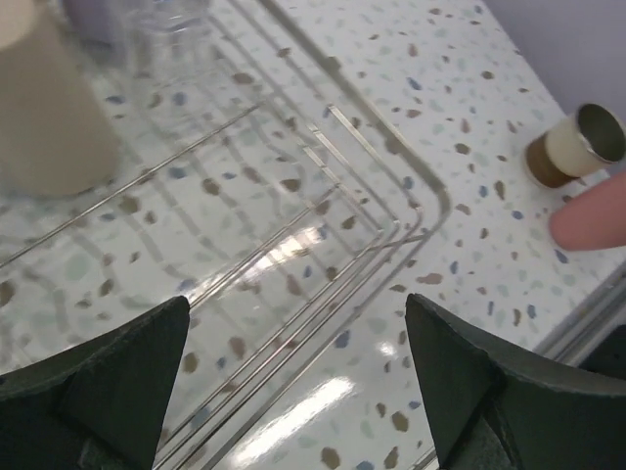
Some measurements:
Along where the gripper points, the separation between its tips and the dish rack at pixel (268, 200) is 19 cm.
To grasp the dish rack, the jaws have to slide left.
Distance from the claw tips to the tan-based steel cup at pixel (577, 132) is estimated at 41 cm.
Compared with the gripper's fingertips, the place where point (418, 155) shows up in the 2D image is higher.
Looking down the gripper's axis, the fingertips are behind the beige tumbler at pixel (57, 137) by 13 cm.
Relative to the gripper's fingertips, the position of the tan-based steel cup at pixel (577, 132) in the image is higher.
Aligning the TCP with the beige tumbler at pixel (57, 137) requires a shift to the left.
